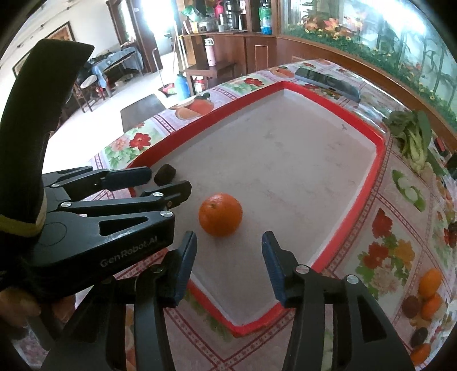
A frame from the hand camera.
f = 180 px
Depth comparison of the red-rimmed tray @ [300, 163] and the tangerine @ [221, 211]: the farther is the red-rimmed tray.
